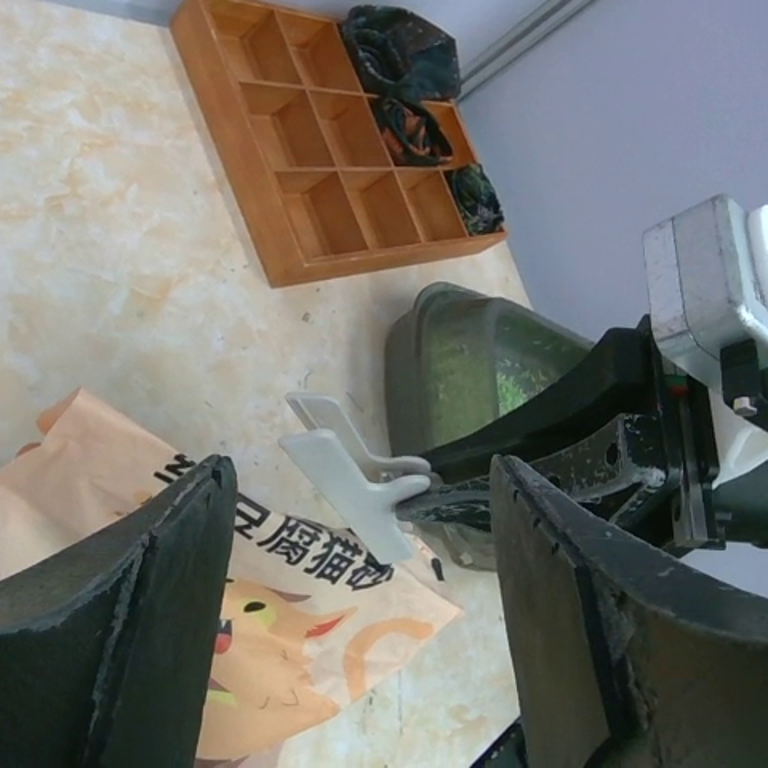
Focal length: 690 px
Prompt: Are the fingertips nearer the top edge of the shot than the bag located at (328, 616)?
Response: Yes.

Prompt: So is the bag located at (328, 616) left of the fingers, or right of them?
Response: Should be left.

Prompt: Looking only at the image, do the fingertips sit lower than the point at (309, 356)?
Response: Yes.

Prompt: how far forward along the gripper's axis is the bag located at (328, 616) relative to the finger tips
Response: 2.7 inches.

